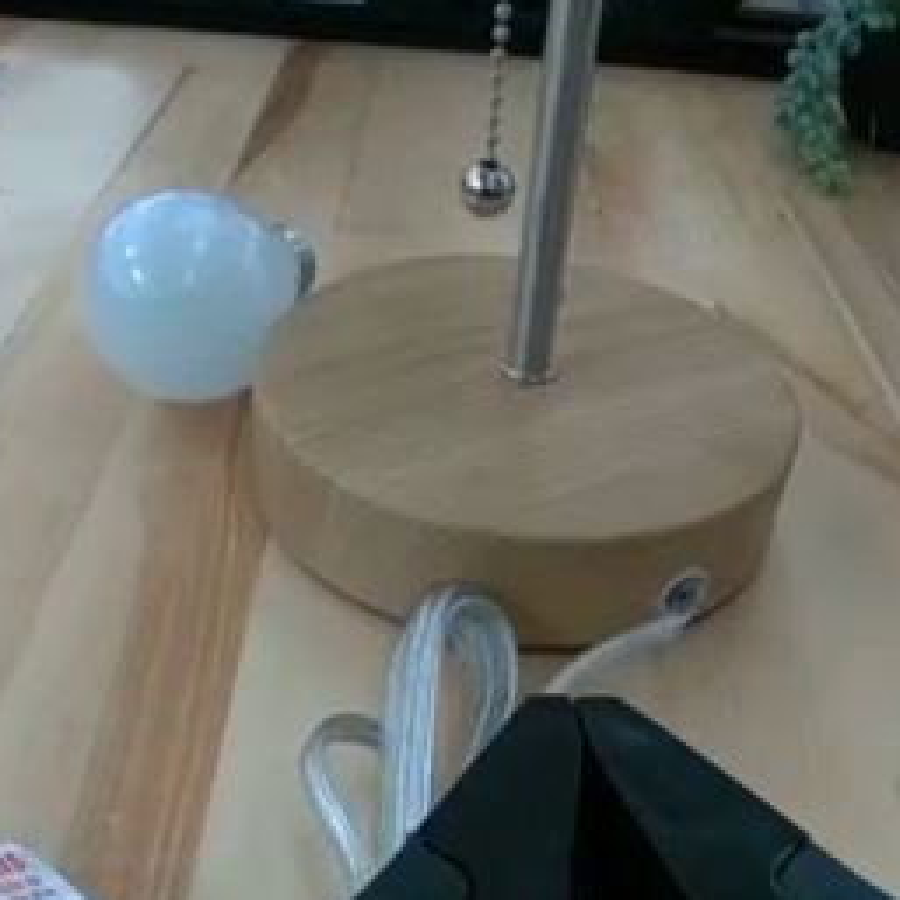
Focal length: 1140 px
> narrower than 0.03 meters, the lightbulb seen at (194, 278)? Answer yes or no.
No
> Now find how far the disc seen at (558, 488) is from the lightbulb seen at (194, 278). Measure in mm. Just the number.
118
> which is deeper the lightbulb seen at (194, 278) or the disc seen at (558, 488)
lightbulb
